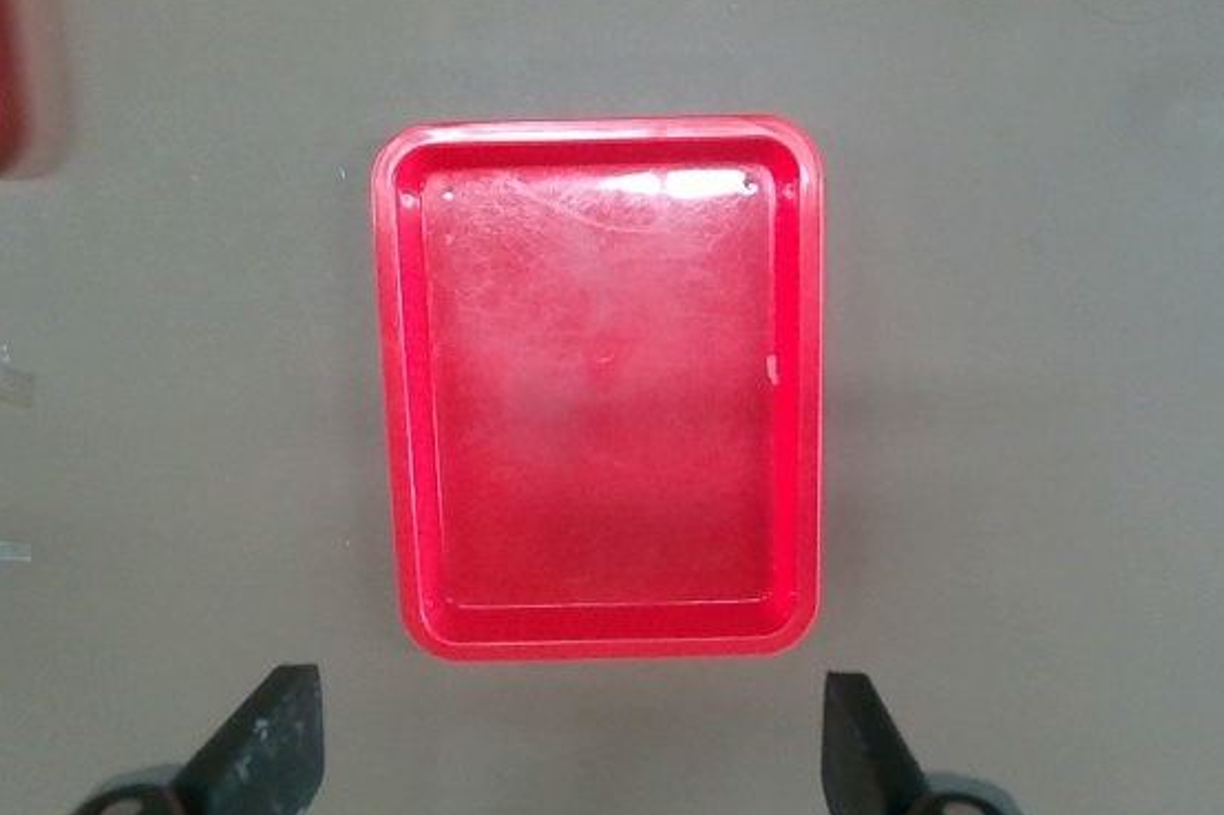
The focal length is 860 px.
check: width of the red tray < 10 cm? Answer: no
